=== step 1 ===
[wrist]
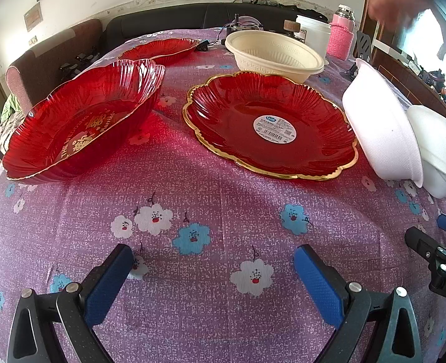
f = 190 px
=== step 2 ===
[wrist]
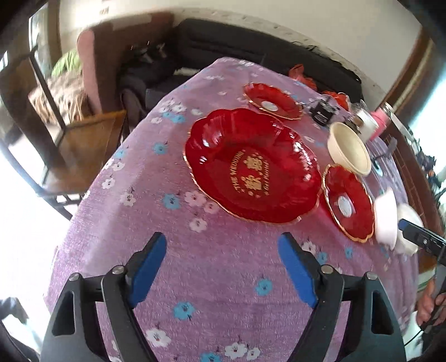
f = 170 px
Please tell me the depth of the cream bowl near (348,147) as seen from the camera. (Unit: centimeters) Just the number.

35.7

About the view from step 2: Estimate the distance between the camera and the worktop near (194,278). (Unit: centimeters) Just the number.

16.6

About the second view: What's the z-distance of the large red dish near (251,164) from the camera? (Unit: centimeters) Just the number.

27.0

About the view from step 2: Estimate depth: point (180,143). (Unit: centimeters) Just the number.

25.5

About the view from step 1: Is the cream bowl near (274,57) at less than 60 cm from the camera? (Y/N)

Y

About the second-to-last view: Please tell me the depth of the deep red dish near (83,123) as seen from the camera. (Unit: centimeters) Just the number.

18.4

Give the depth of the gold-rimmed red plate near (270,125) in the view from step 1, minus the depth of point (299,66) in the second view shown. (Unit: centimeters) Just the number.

-72.5

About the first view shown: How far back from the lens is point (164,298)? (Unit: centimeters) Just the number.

9.0

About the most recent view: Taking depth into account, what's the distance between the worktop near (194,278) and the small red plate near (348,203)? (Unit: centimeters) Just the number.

31.6

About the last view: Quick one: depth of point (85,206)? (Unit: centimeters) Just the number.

17.3

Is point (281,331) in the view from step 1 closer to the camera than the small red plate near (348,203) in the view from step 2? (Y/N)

Y

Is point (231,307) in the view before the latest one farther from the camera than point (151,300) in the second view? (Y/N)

N

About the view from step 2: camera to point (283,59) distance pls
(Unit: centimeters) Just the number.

103.5

